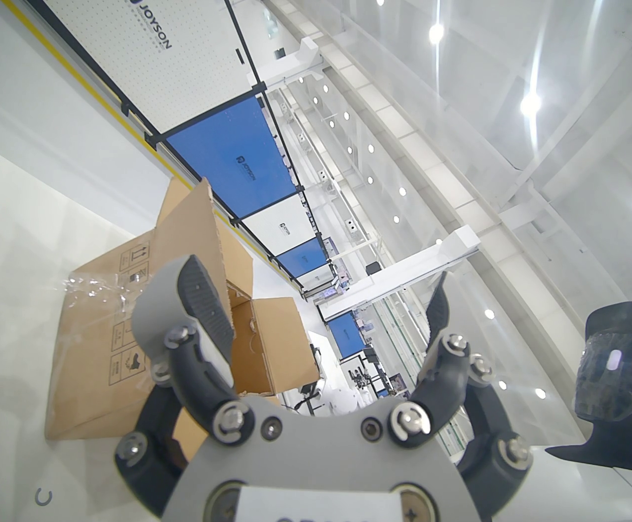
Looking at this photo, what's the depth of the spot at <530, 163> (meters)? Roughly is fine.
3.1 m
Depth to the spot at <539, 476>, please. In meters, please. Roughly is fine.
0.3 m
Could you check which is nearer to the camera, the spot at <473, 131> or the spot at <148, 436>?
the spot at <148, 436>
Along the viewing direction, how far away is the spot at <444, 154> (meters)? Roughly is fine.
4.5 m
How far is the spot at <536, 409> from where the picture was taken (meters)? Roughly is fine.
4.1 m
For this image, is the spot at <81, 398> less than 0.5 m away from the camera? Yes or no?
yes
